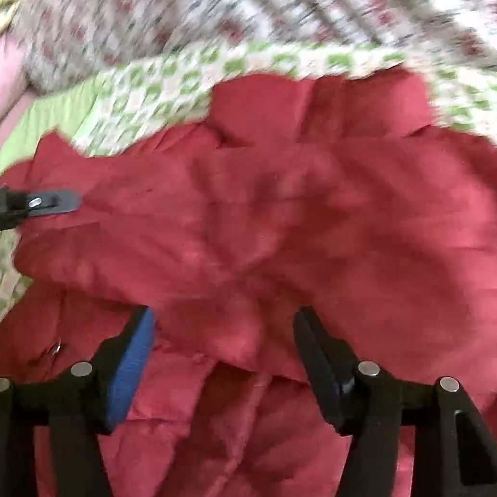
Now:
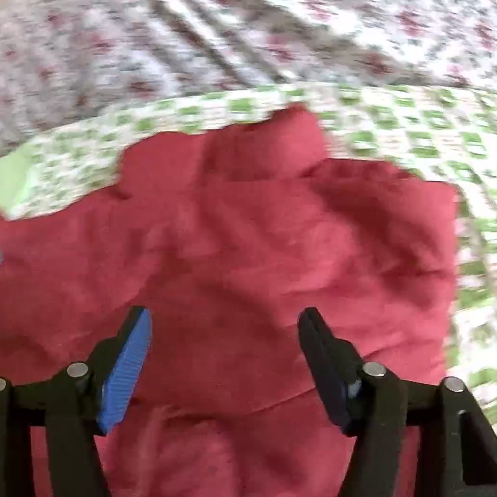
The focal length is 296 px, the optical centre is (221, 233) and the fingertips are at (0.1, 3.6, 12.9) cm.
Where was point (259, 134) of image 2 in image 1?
[371, 89]
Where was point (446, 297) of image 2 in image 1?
out of view
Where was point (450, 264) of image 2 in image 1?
out of view
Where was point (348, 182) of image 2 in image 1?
[473, 150]
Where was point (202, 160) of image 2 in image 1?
[309, 107]
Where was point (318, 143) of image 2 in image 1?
[426, 108]
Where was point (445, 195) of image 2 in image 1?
out of view
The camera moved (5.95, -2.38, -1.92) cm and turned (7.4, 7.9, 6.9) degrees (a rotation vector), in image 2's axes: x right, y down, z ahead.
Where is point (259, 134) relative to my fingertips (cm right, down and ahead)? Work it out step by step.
Match in image 1: (371, 89)
Lens distortion: too large to triangulate
Depth by eye ≈ 30.5 cm
Right of the camera ≈ 4.1 cm
Down from the camera ≈ -10.7 cm
From the fingertips = (right, down, depth) − fingertips = (4.1, -10.7, 30.5) − (0.1, 3.6, 12.9) = (4.0, -14.3, 17.6) cm
If I closed now, would that point be between the fingertips? no
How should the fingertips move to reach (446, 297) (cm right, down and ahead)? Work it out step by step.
Match in image 1: out of view, so can't triangulate
Depth by eye ≈ 14.7 cm
Right of the camera ≈ 14.6 cm
Down from the camera ≈ 4.1 cm
From the fingertips = (right, down, depth) − fingertips = (14.6, 4.1, 14.7) − (0.1, 3.6, 12.9) = (14.5, 0.5, 1.8) cm
If I closed now, would that point be between the fingertips? no
